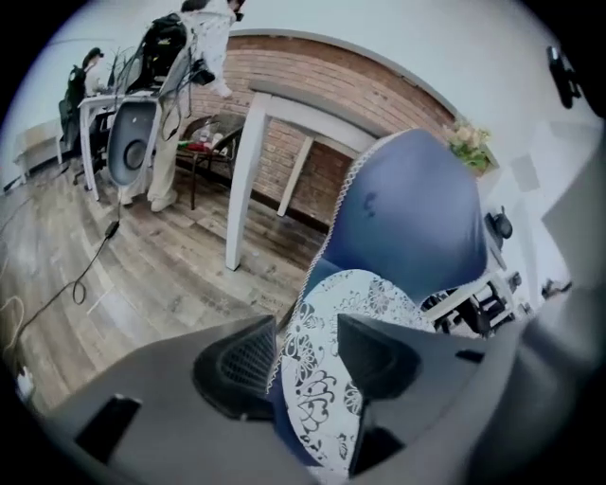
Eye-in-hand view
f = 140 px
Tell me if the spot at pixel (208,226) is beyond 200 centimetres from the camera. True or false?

false

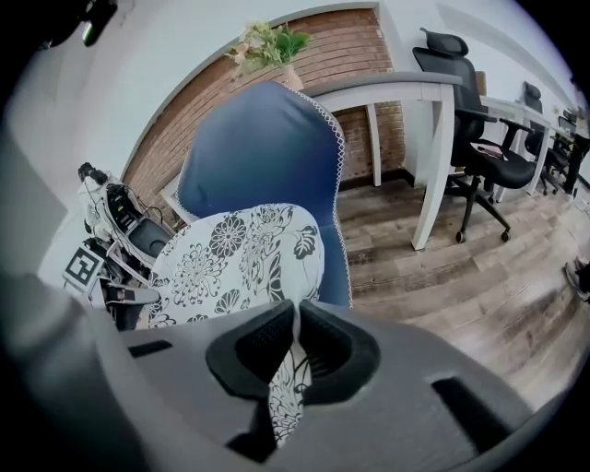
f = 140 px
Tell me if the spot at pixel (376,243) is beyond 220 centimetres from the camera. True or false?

false

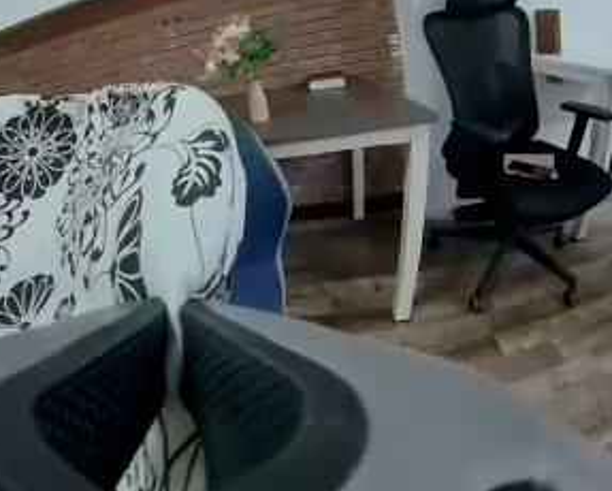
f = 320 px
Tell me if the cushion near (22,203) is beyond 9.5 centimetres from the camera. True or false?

true

